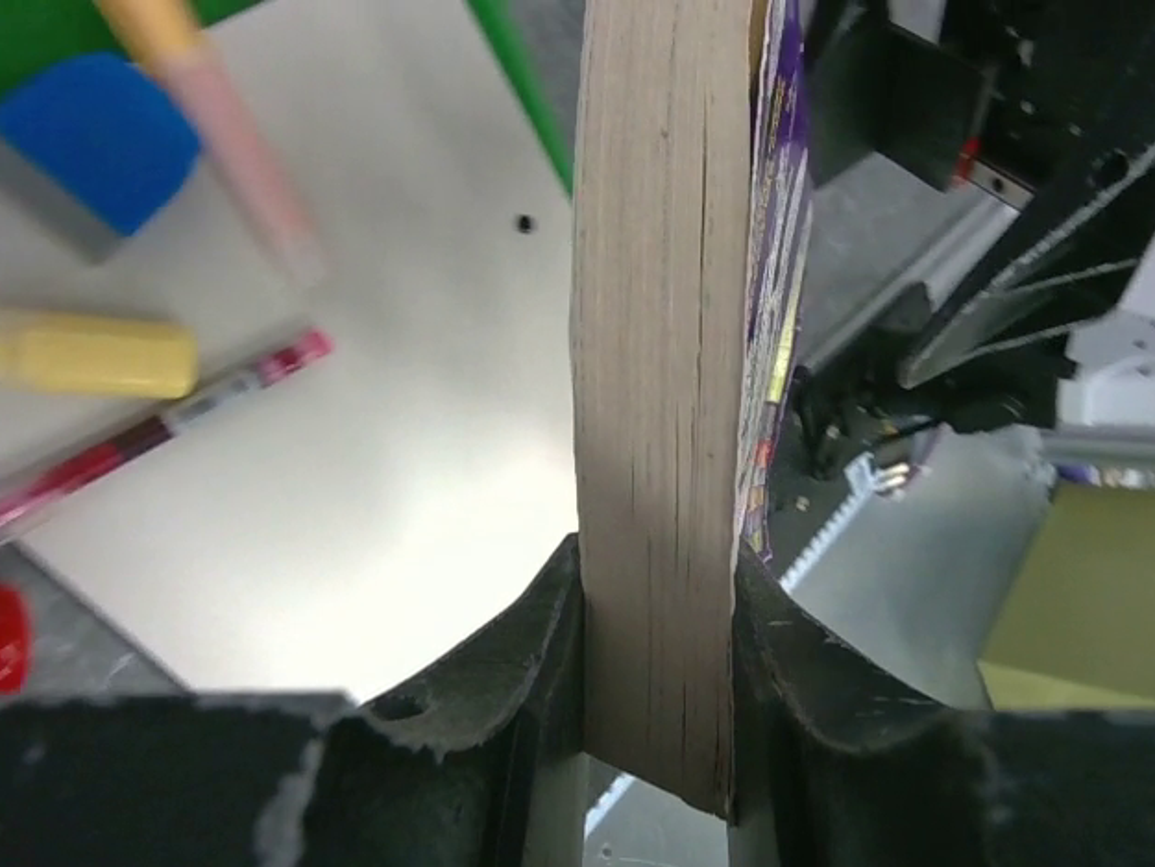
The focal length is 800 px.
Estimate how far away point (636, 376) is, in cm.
11.0
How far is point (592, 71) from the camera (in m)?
0.107
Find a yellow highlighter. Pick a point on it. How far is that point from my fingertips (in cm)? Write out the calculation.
Where the fingertips would meet: pixel (658, 546), depth ~ 14.9 cm
Yellow highlighter: pixel (37, 350), depth ~ 22.7 cm
Ahead = object depth - fingertip depth = 22.7 - 14.9 = 7.8 cm
Right of the fingertips ~ -17.9 cm
Down from the fingertips ~ -4.6 cm
Distance = sqrt(ahead**2 + right**2 + down**2) = sqrt(7.8**2 + (-17.9)**2 + (-4.6)**2) = 20.1 cm
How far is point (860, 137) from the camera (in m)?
0.306
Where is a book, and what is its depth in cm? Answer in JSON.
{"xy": [692, 148], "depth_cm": 10.3}
